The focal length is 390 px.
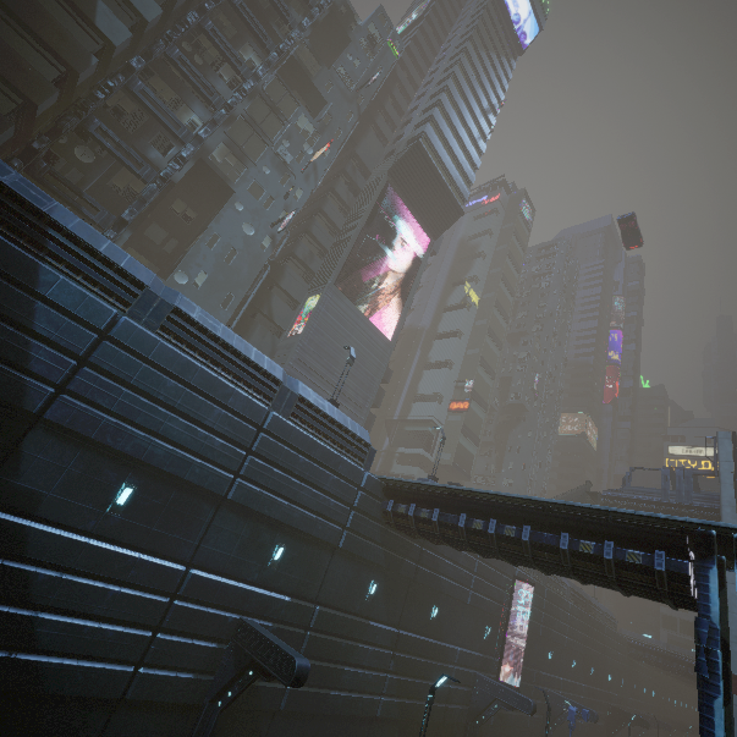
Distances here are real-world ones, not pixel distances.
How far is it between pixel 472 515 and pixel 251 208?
26576mm

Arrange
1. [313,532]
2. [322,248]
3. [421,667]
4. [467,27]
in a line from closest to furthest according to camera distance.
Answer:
[313,532] < [421,667] < [322,248] < [467,27]

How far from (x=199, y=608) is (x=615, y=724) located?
49.6m

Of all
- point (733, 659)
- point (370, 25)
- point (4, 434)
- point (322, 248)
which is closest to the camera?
point (4, 434)

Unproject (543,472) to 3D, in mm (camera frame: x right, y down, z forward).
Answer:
(30859, 18352, 67862)

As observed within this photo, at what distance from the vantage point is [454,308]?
6715 centimetres

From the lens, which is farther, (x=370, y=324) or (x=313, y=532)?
(x=370, y=324)

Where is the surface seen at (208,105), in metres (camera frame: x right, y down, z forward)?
(-11.40, -18.75, 28.60)

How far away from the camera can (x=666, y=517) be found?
1124cm

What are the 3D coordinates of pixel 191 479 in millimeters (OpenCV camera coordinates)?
(-5924, 3749, 13162)

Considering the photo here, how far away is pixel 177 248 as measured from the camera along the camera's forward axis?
30485 mm

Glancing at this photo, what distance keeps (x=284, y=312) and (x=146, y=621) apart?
24646 mm

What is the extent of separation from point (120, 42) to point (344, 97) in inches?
852

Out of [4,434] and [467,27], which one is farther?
[467,27]

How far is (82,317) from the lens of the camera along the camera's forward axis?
37.8ft

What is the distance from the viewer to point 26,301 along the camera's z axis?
10.7 m

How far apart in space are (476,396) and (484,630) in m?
37.3

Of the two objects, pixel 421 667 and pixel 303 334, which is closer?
pixel 421 667

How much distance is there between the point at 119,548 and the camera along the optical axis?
458 inches

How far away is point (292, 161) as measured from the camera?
33.4 m

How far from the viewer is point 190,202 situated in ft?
103

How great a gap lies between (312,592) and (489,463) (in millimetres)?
59870

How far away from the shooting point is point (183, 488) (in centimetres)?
1318
